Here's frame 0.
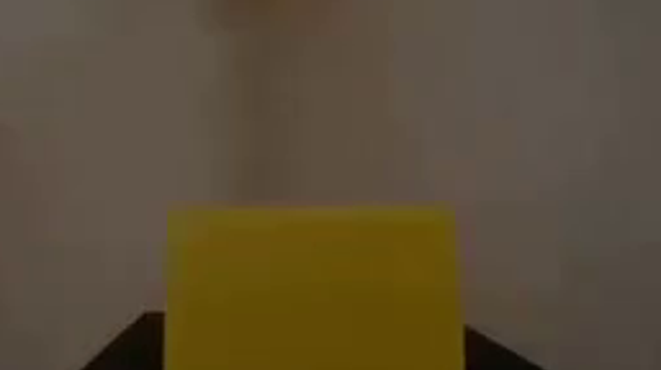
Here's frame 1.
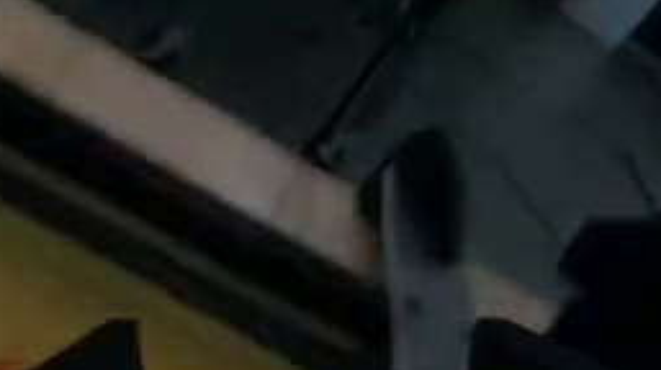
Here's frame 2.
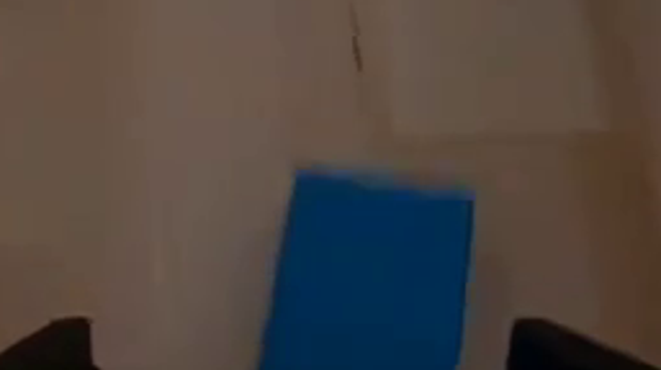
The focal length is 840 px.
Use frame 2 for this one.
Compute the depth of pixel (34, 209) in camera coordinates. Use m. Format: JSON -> {"value_m": 0.143}
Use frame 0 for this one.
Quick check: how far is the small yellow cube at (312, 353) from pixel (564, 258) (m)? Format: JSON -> {"value_m": 0.074}
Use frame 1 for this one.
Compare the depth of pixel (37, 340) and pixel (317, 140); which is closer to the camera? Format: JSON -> {"value": "pixel (37, 340)"}
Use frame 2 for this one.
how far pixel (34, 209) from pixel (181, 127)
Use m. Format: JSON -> {"value_m": 0.031}
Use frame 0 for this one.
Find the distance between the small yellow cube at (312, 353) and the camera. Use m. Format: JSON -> {"value_m": 0.079}
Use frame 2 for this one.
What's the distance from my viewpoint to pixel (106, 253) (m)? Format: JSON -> {"value_m": 0.142}
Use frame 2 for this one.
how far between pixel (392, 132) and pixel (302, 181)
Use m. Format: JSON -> {"value_m": 0.028}
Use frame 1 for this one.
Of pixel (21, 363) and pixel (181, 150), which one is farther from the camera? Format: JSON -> {"value": "pixel (181, 150)"}
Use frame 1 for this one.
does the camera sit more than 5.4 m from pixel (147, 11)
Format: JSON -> {"value": false}
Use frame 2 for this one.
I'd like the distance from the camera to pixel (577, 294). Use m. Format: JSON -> {"value_m": 0.149}
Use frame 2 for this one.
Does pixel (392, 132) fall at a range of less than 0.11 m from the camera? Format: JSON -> {"value": false}
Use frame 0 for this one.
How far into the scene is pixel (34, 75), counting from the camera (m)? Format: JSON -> {"value_m": 0.158}
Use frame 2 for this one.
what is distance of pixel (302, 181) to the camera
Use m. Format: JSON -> {"value_m": 0.136}
